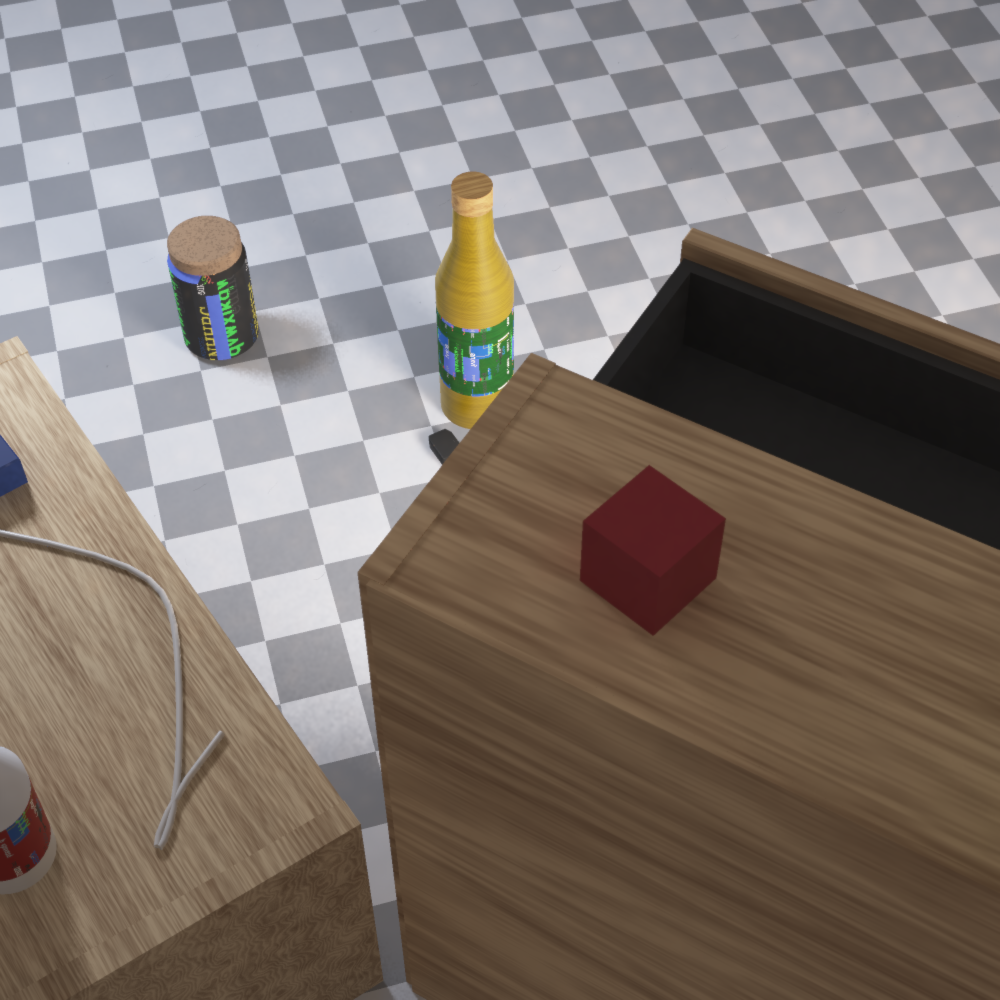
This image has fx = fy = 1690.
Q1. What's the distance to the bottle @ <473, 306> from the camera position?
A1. Its depth is about 1.26 m.

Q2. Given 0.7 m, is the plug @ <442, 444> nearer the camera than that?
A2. No

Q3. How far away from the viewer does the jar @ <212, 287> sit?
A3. Approximately 1.35 m.

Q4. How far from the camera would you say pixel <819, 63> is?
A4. Pixel <819, 63> sits about 1.67 m away.

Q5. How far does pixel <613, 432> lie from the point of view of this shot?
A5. It's 0.79 m away.

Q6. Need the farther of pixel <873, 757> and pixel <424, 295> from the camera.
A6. That would be pixel <424, 295>.

